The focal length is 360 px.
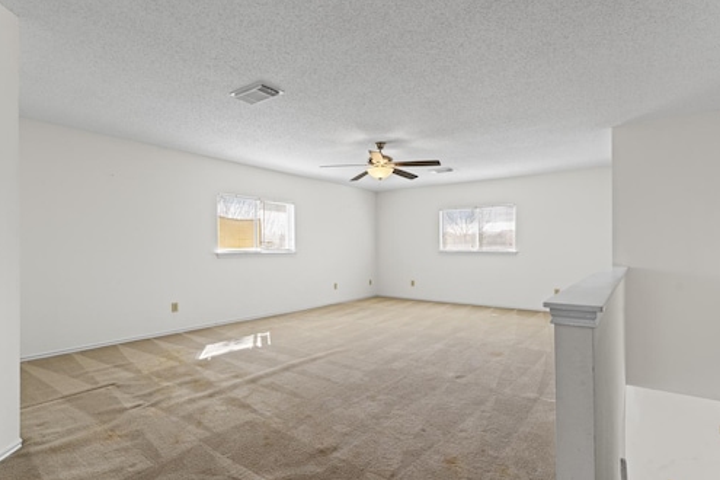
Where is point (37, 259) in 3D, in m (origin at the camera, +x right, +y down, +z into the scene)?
(-3.37, 0.21, 3.82)

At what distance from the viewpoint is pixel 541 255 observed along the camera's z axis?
6.45 meters

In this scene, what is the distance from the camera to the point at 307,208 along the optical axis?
6902mm

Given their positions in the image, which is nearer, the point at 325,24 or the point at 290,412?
the point at 325,24

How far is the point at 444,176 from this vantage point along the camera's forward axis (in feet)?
22.0

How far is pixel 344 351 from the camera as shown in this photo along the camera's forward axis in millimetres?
4103

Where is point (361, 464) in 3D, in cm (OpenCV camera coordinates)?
(1, 123, 195)

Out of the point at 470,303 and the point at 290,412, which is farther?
the point at 470,303

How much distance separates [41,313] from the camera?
3830 millimetres

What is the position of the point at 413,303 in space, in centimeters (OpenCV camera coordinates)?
(113, 132, 747)

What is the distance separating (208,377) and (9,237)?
1849mm

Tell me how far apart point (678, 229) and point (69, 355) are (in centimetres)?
643

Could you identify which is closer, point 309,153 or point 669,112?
point 669,112

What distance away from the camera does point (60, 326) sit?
13.0ft

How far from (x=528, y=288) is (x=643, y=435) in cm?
288

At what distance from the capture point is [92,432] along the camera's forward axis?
230 cm

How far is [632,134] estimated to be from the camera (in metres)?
3.80

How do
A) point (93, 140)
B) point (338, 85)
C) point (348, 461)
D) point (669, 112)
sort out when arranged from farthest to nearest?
point (93, 140) > point (669, 112) > point (338, 85) > point (348, 461)

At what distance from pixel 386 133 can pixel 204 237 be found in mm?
3043

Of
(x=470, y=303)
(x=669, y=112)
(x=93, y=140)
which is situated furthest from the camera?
(x=470, y=303)

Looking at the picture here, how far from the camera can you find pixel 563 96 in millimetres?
3128

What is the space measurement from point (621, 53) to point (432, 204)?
532 centimetres

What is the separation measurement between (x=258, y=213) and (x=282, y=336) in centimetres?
226
